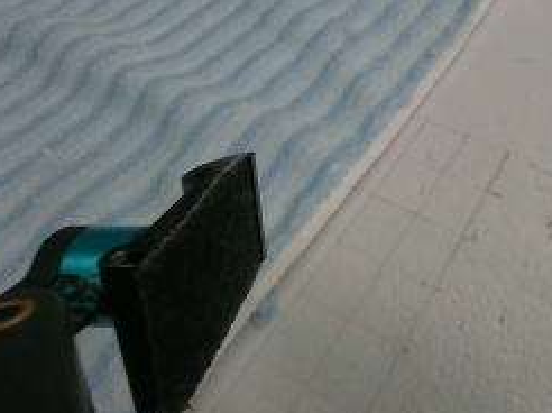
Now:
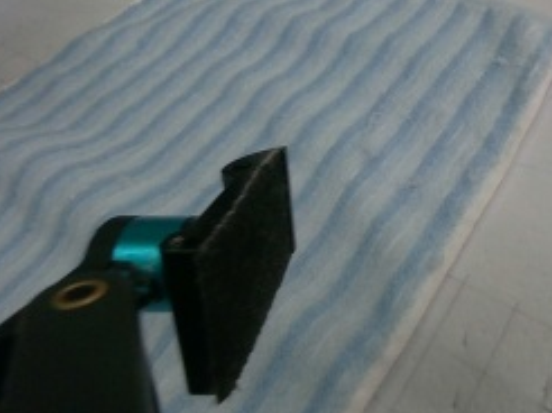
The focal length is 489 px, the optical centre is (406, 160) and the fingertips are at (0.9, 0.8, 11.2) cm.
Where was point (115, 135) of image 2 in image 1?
[125, 21]
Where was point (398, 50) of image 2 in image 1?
out of view
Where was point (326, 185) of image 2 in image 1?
[314, 55]
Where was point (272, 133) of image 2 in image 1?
[266, 22]
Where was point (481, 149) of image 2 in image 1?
[440, 36]
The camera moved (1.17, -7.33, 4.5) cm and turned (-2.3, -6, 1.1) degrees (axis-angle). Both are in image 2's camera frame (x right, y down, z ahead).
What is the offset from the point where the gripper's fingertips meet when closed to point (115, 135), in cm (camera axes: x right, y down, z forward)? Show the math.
In image 1: (125, 21)
Lens distortion: small
With the camera's turn undone = (125, 21) rotated by (2.3, 6, -1.1) degrees = (184, 12)
Disparity in y = 12 - 135 = -123 px
Pixels from centre = 12 - 160 = -148 px
Depth = (focal length × move down - pixels from centre × move ahead) / disparity = (489 × (-7.33) - (-148) × 4.5) / (-123) = (-3584.37 - (-666)) / (-123) = -2918.37 / (-123) = 23.7 cm
Right of the camera = (x - centre x) × depth / focal length = (115 - 406) × 23.7 / 489 = -14.1 cm
Down from the camera = (y - centre y) × depth / focal length = (135 - 160) × 23.7 / 489 = -1.2 cm
Offset = (right, down, depth) - fingertips = (-14.1, -1.2, 23.7) - (0.9, 0.8, 11.2) = (-15.0, -2.0, 12.5) cm
Would the fingertips close on that exact spot? no
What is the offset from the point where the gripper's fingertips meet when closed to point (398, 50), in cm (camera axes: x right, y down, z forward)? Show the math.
In image 1: out of view, so can't triangulate
Depth ≈ 25.7 cm
Right of the camera = (x - centre x) × depth / focal length = (398 - 406) × 25.7 / 489 = -0.4 cm
Down from the camera = (y - centre y) × depth / focal length = (50 - 160) × 25.7 / 489 = -5.8 cm
Offset = (right, down, depth) - fingertips = (-0.4, -5.8, 25.7) - (0.9, 0.8, 11.2) = (-1.3, -6.6, 14.5) cm
Would the fingertips close on that exact spot? no
